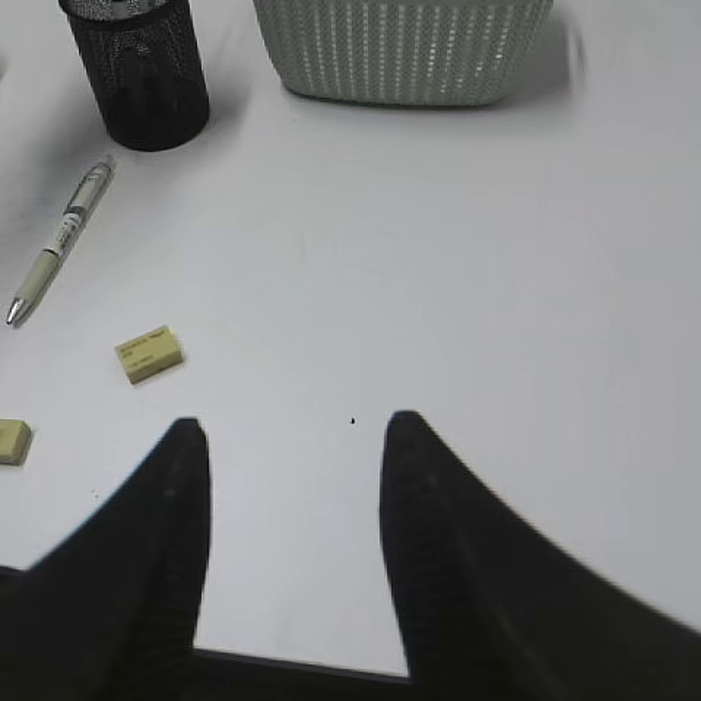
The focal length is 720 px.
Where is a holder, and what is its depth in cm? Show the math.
Pixel: (133, 75)
Edges: (89, 80), (199, 57)
Span in the image = sqrt((199 - 89)^2 + (80 - 57)^2) = 112 px
Physical span: about 7.2 cm
Depth = focal length * physical span / span in the image = 720 * 7.2 / 112 = 46.3 cm
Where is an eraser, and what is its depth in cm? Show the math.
Pixel: (148, 355)
Edges: (122, 367), (179, 340)
Span in the image = sqrt((179 - 122)^2 + (367 - 340)^2) = 63 px
Physical span: about 3.3 cm
Depth = focal length * physical span / span in the image = 720 * 3.3 / 63 = 37.7 cm
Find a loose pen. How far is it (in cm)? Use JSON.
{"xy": [60, 241], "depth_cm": 43.9}
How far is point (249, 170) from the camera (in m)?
0.476
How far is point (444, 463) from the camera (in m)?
0.099
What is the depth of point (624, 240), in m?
0.418
